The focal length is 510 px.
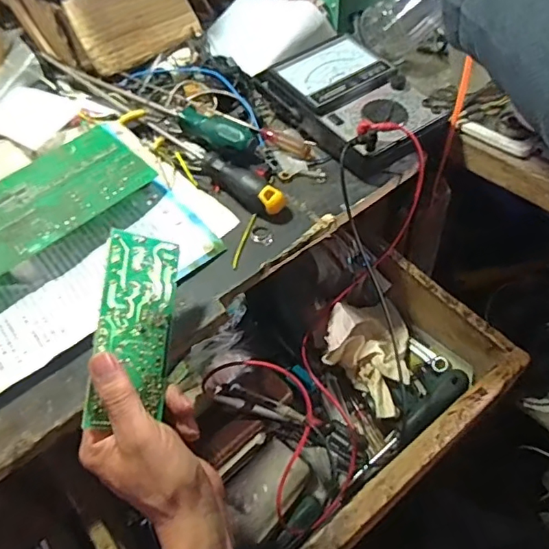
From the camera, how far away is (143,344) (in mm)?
372

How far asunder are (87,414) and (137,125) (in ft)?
1.077

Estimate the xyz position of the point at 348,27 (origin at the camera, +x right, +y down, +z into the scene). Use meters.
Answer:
(0.089, -0.298, 0.619)

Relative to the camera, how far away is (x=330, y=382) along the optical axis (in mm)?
575

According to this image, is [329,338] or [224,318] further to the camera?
[329,338]

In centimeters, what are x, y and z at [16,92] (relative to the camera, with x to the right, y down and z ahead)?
(-29.6, -20.9, 59.0)

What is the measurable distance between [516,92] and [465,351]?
27.1 cm

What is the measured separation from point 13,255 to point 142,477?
0.230 m

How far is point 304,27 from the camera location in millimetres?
594

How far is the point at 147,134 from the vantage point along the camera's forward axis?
0.545 meters

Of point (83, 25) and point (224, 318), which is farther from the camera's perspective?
point (83, 25)

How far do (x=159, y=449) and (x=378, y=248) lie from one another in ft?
1.078

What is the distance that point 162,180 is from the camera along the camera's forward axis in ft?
1.680

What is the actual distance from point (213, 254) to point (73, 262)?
0.130m

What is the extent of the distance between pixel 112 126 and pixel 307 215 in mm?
229

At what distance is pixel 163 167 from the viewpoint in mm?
527

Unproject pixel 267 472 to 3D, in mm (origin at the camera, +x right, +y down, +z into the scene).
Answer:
(-7, 189, 490)

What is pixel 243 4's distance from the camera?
0.642 metres

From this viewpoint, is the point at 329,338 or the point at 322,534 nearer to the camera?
the point at 322,534

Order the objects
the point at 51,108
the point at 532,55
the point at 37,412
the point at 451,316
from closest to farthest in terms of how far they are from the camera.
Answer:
the point at 532,55 < the point at 37,412 < the point at 451,316 < the point at 51,108

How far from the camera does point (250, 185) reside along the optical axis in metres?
0.478

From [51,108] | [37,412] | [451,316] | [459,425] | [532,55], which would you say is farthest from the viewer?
[51,108]

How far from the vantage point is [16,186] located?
0.490m
